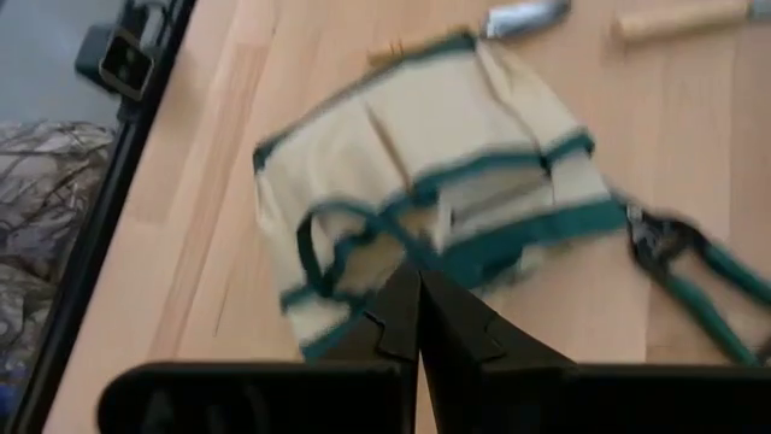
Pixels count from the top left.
To retreat from the silver blade seen at 521,18, should a gripper at the image's centre head left or right in the picture?
Answer:
left
Claim one: the wooden handle seen at 670,22 sits left of the silver blade seen at 521,18. Claim two: the wooden handle seen at 670,22 sits right of the silver blade seen at 521,18. Which claim is true, the first claim or the second claim?
Answer:
the second claim
Which direction, right or left, would you tug the wooden handle seen at 670,22 to get it nearer the middle of the image?
Answer:
left
